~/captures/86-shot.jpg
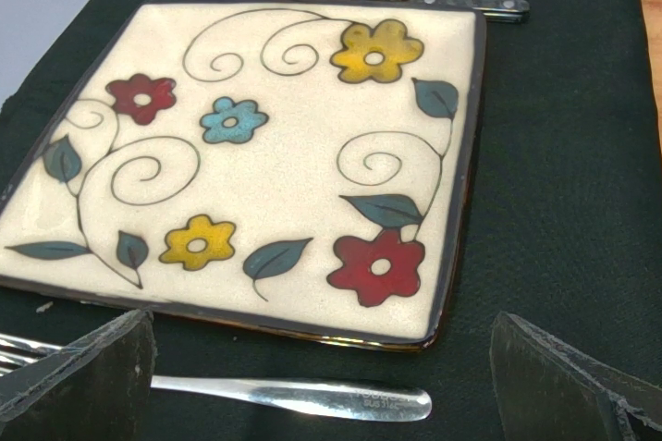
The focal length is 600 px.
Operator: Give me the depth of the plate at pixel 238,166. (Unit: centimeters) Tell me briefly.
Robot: Maybe 29cm.
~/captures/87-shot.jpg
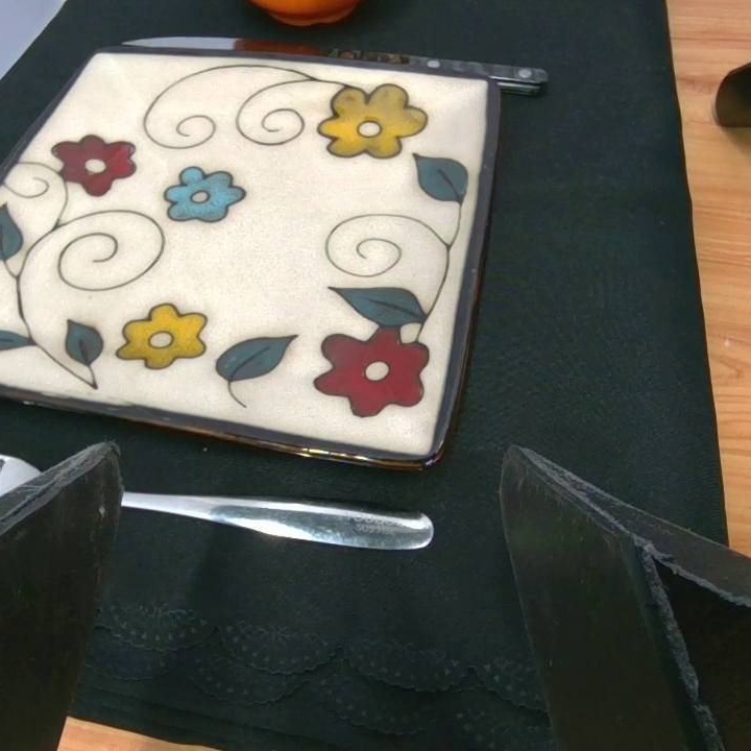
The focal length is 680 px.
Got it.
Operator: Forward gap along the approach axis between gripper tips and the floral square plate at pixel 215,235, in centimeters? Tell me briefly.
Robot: About 15cm, forward only.
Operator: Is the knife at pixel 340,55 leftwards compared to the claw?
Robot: Nope.
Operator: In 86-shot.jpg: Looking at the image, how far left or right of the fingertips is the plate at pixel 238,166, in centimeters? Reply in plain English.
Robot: 4cm to the left to line up with the plate at pixel 238,166.
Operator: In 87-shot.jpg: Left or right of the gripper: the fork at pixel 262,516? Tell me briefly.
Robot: Left!
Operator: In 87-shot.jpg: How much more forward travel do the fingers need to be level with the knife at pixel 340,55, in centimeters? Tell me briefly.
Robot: Close to 27cm.
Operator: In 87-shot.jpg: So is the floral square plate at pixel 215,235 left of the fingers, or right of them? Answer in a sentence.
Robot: I'd say left.
